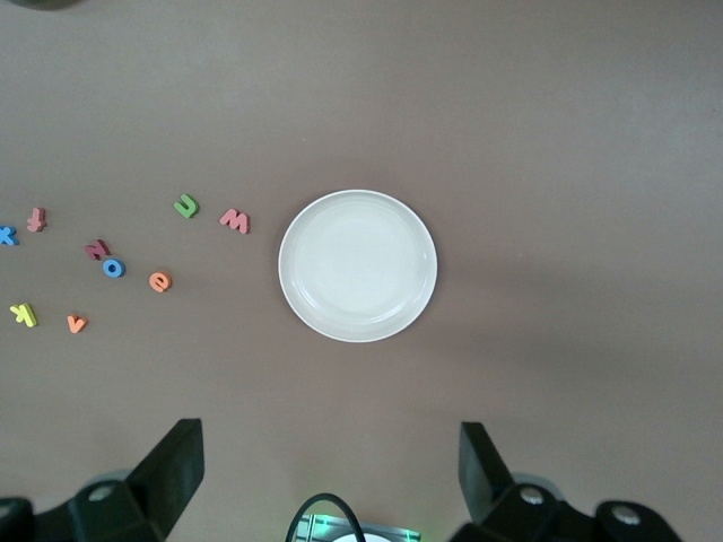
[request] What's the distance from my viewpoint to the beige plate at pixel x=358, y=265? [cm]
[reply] I'd estimate 56.7 cm.
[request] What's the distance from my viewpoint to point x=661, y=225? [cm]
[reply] I'd estimate 53.9 cm.
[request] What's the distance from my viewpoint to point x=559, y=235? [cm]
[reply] I'd estimate 54.8 cm.
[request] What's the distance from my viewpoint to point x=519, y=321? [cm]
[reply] I'd estimate 58.2 cm.
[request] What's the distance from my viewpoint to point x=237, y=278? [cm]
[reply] I'd estimate 58.6 cm.
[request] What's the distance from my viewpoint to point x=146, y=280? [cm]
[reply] I'd estimate 59.2 cm.
